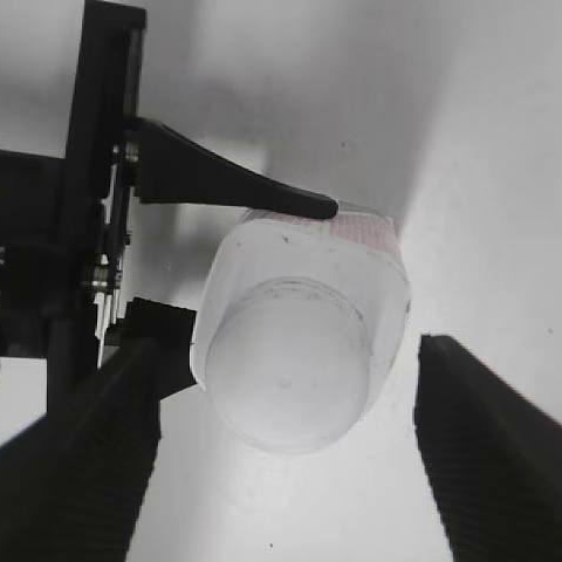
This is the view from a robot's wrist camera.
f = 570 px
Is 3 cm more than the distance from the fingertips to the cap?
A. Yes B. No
A.
